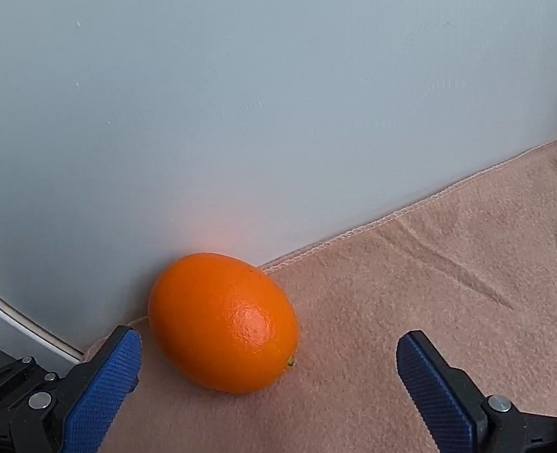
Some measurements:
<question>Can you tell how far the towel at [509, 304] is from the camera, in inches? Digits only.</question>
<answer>5.3</answer>
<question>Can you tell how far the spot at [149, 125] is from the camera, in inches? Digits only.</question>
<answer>4.5</answer>
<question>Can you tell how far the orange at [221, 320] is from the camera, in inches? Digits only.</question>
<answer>4.9</answer>
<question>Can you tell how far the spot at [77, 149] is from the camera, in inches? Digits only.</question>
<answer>4.3</answer>
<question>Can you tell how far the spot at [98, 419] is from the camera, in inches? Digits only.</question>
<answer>2.7</answer>
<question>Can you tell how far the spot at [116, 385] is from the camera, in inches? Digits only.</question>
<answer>3.3</answer>
